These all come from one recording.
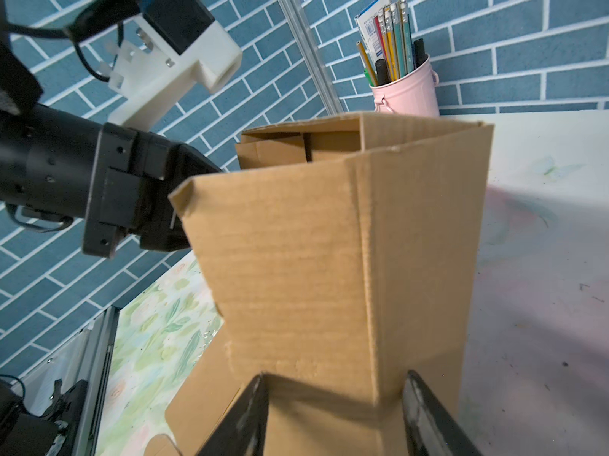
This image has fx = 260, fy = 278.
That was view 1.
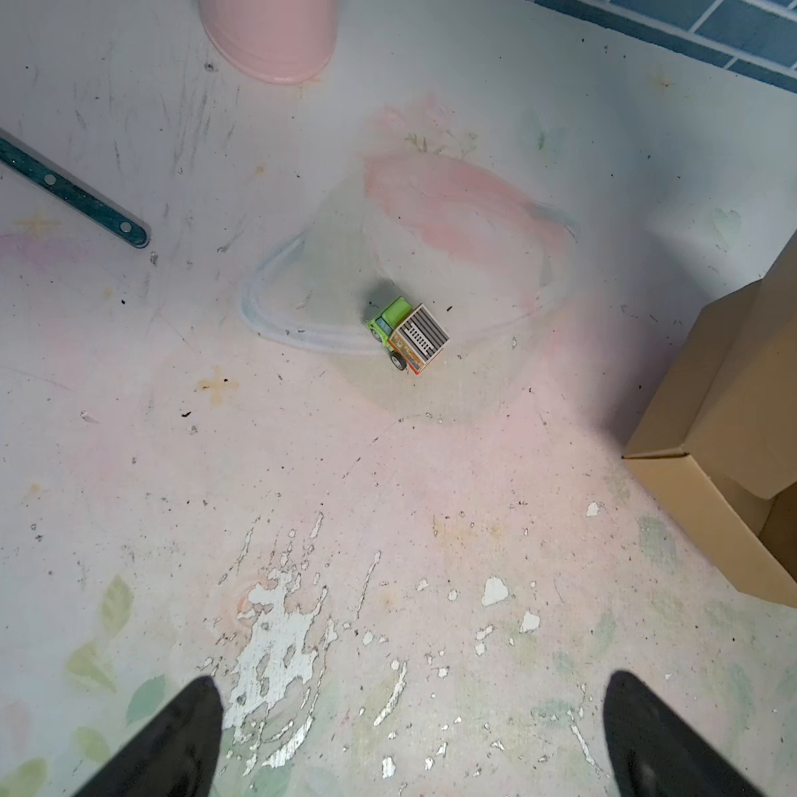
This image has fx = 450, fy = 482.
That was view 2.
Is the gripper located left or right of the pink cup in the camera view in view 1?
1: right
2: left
2
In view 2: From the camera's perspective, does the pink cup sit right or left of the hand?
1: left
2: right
1
